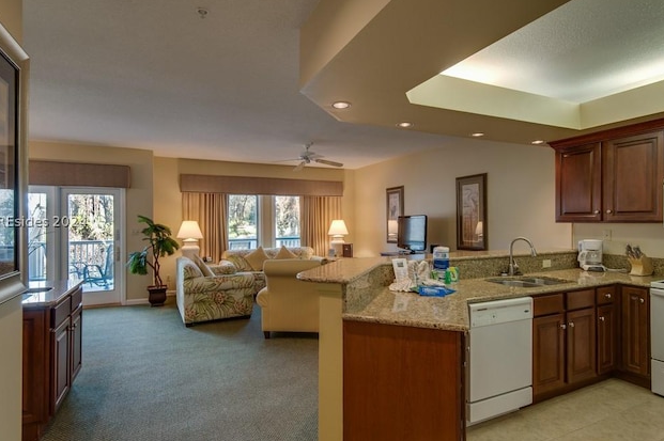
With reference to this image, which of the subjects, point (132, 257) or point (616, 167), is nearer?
point (616, 167)

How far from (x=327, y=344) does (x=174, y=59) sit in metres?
2.39

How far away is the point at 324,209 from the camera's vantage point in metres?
8.27

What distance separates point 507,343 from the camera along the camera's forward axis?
2514 millimetres

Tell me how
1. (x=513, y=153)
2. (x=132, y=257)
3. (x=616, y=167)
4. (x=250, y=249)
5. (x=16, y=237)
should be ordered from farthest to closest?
(x=250, y=249), (x=132, y=257), (x=513, y=153), (x=616, y=167), (x=16, y=237)

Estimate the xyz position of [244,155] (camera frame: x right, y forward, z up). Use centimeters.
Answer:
(-163, 666, 121)

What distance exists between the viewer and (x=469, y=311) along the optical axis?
2398mm

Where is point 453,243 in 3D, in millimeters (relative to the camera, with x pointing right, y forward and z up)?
(1923, 5632, -371)

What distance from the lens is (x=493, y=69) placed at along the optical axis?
2.86 m

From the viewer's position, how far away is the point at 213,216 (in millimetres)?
7220

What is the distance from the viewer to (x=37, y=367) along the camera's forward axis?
237 cm

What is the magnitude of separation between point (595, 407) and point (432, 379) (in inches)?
70.9

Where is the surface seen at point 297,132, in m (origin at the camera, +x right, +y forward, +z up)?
(-0.48, 5.02, 1.23)

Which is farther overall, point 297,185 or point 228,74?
point 297,185

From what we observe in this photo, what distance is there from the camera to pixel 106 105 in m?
3.85

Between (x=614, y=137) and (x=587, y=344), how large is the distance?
1.96 meters

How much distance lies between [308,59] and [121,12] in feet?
3.72

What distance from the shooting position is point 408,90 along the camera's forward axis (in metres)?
2.34

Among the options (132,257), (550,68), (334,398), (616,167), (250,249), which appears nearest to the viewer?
(334,398)

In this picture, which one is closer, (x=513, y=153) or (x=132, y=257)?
(x=513, y=153)

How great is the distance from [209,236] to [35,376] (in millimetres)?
4890

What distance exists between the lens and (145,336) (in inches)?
176

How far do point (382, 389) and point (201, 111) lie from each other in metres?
3.48
